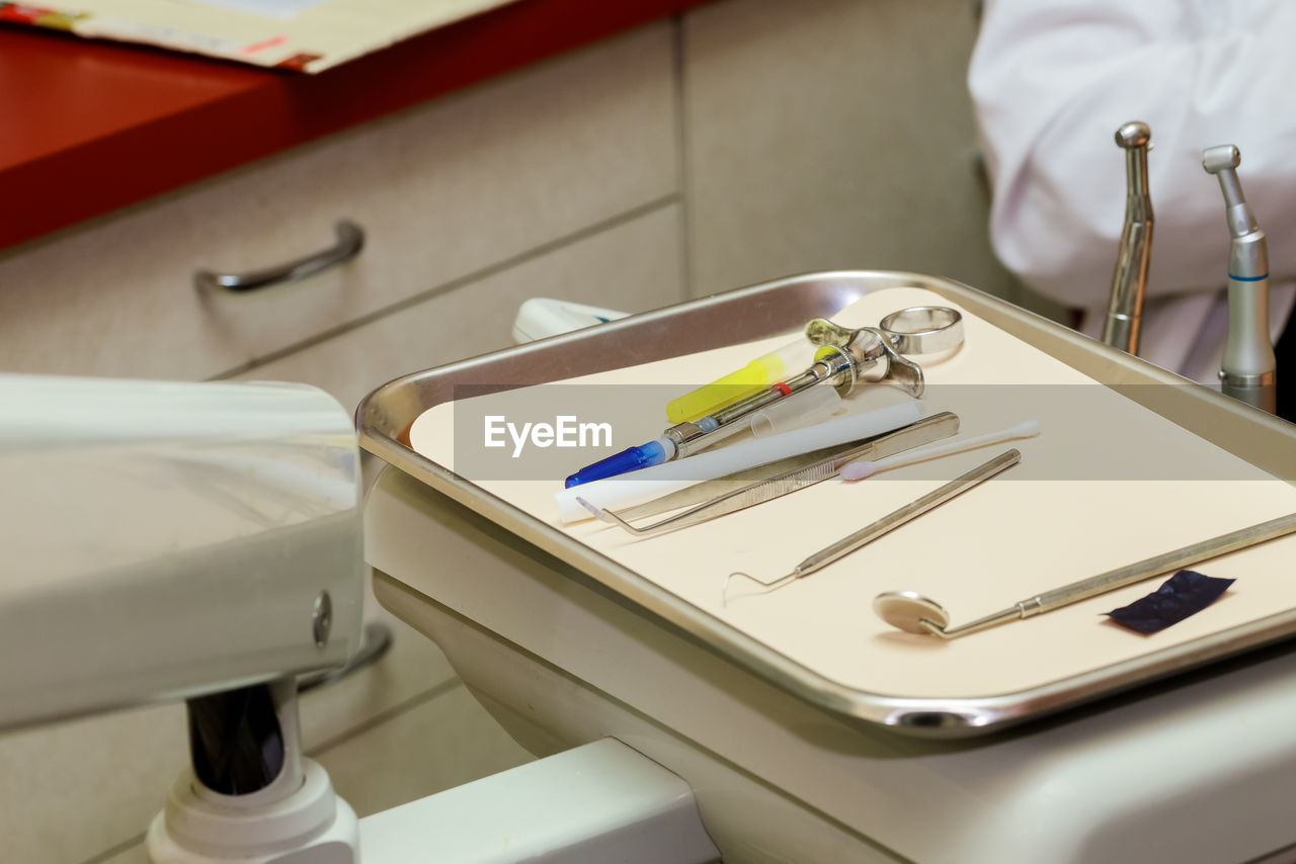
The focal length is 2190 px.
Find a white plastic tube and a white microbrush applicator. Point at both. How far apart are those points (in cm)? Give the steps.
White plastic tube: at (730, 461), depth ~ 78.0 cm
White microbrush applicator: at (938, 451), depth ~ 79.2 cm
Gap across the image ~ 7.5 cm
Depth gap = 79.2 - 78.0 = 1.2 cm
Distance = sqrt(gap across the image**2 + depth gap**2) = sqrt(7.5**2 + 1.2**2) = 7.6 cm
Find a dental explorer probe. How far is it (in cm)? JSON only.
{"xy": [884, 525], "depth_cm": 74.4}
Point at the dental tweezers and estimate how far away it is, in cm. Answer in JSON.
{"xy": [774, 479], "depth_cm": 77.8}
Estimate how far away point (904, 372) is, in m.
0.85
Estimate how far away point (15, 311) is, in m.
1.17
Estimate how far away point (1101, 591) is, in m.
0.70
